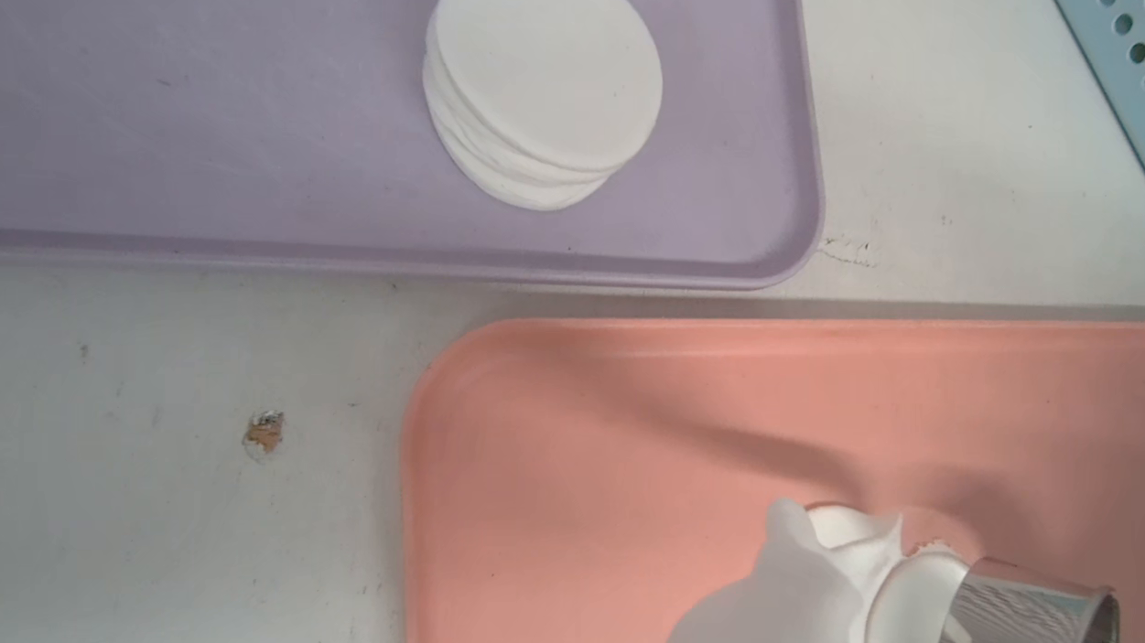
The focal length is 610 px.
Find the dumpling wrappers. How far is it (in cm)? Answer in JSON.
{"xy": [542, 74], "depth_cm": 18.4}
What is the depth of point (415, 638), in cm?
17.4
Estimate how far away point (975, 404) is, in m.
0.261
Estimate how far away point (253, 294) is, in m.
0.179
